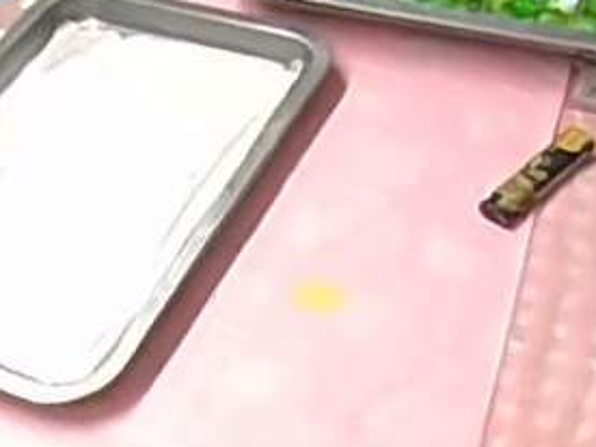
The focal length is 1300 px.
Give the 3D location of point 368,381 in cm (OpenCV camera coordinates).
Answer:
(3.5, 7.8, 63.9)

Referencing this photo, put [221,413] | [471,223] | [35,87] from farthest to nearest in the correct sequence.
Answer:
[35,87]
[471,223]
[221,413]

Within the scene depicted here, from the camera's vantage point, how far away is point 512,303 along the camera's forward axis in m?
0.667

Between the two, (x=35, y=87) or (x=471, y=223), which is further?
(x=35, y=87)

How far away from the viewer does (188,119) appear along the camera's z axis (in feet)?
2.593

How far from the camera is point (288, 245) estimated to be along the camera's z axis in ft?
2.329

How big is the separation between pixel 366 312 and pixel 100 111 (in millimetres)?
234

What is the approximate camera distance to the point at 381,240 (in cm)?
70.8

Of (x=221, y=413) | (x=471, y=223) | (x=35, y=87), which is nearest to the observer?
(x=221, y=413)

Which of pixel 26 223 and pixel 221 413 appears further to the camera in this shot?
pixel 26 223

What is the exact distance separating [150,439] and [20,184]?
0.682 ft

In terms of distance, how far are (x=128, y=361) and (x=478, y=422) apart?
0.178 meters

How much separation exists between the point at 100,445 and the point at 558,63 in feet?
1.198

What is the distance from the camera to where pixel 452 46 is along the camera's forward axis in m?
0.816

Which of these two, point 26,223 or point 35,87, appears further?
point 35,87

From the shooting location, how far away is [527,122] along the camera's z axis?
752 millimetres

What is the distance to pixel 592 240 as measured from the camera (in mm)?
695

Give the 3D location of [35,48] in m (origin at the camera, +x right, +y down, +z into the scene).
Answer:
(-0.170, -0.113, 0.837)

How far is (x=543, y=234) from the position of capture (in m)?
0.696

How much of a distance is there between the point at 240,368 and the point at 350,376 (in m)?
0.056

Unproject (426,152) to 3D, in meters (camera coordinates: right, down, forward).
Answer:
(0.074, -0.041, 0.753)

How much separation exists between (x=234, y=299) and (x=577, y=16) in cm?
28.3

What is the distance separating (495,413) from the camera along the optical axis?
24.45 inches
